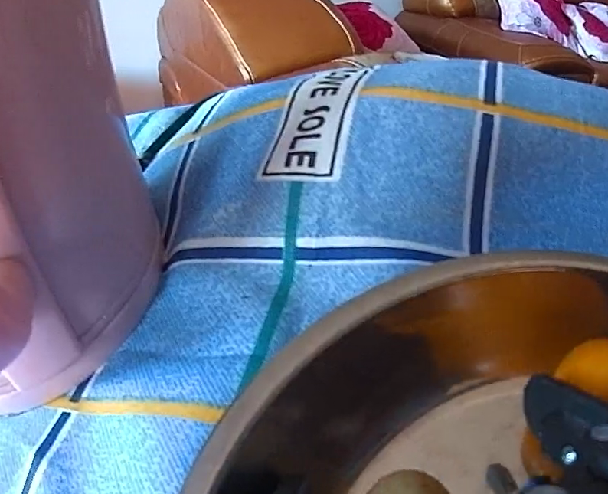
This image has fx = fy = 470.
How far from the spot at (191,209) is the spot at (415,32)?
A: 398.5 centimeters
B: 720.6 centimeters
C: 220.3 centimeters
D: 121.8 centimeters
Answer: C
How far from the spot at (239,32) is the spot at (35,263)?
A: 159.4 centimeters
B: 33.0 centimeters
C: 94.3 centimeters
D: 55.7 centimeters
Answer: C
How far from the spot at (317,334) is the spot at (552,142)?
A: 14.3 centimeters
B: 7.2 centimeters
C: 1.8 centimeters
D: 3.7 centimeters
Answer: A
